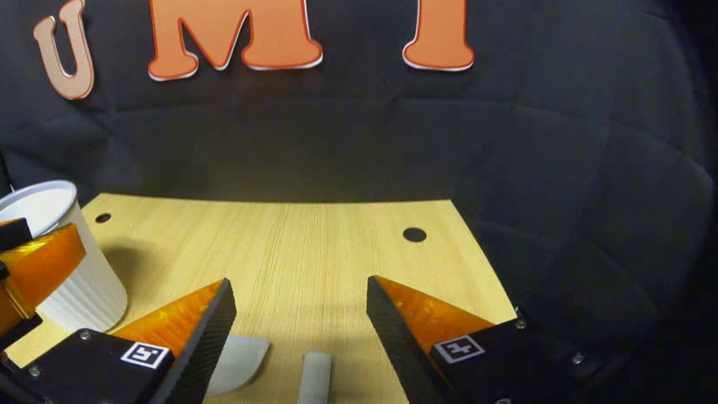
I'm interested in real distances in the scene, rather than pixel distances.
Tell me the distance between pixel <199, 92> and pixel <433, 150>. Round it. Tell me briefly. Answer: 40 cm or so.
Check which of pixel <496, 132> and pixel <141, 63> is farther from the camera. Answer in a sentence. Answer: It would be pixel <496, 132>.
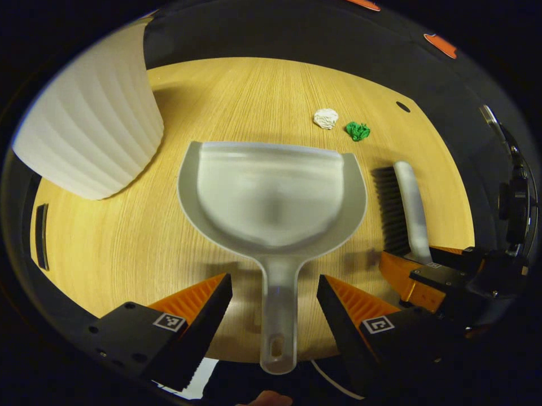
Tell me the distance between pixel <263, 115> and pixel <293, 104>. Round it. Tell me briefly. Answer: 6 cm or so.
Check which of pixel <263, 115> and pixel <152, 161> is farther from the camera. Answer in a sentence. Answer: It would be pixel <263, 115>.
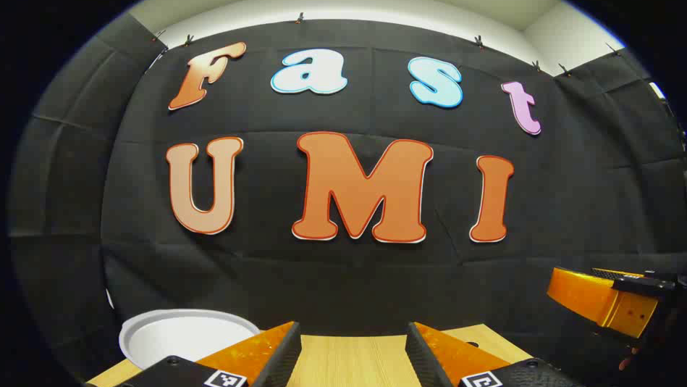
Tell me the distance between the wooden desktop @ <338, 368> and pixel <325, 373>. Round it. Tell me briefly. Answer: 4 cm or so.
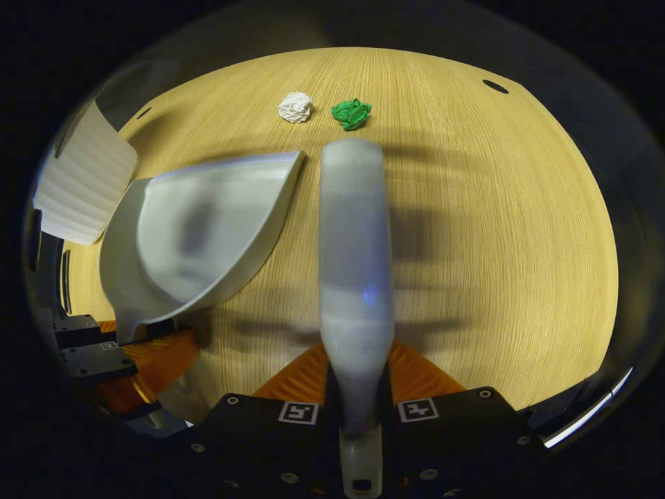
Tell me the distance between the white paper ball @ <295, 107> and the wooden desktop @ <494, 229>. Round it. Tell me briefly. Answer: 23 cm or so.
